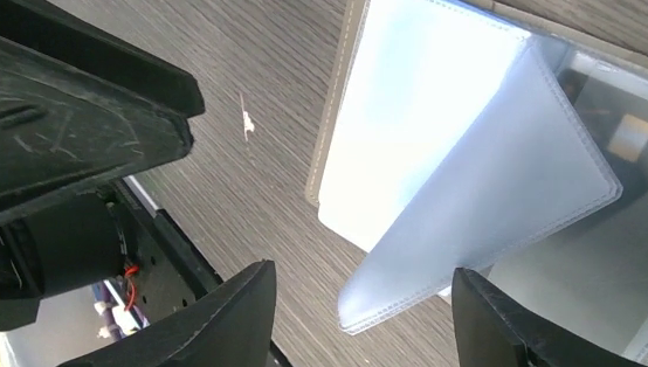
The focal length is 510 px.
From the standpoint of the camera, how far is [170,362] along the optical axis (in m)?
0.078

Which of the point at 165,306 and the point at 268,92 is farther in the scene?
the point at 165,306

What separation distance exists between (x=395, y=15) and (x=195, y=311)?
0.409 feet

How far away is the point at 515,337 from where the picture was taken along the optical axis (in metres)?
0.086

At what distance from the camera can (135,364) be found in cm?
7.6

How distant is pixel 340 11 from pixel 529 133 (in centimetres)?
10.0

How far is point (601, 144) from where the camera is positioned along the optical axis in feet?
0.468

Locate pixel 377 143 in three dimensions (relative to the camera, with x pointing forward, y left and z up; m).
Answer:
(0.194, -0.021, 0.015)

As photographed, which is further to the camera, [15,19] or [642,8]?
[15,19]

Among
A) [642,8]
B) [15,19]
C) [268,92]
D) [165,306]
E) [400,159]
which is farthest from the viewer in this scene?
[165,306]

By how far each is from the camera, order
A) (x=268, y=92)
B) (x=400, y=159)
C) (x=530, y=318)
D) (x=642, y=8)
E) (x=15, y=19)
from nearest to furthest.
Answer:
(x=530, y=318) → (x=642, y=8) → (x=15, y=19) → (x=400, y=159) → (x=268, y=92)

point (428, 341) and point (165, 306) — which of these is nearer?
point (428, 341)

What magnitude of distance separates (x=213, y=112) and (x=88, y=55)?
0.121 m

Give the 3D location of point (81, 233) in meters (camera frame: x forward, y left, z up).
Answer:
(0.332, 0.153, -0.032)

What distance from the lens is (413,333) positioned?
0.207 m

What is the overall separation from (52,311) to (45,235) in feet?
0.945

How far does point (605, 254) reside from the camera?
0.146 metres

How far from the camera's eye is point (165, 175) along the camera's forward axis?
32.9 centimetres

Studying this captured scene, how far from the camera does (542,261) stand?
16.1cm

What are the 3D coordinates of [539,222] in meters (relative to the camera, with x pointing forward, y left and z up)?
(0.133, -0.059, -0.011)

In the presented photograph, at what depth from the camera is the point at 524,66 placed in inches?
5.64

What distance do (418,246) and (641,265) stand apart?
0.217 ft

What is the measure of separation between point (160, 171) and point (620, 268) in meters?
0.272
